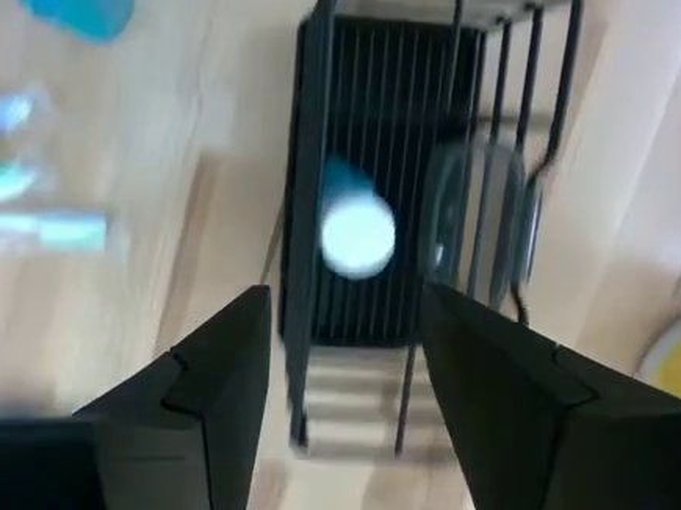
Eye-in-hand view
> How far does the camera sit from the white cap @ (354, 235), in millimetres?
153 mm
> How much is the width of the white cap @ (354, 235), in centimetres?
2.3 cm
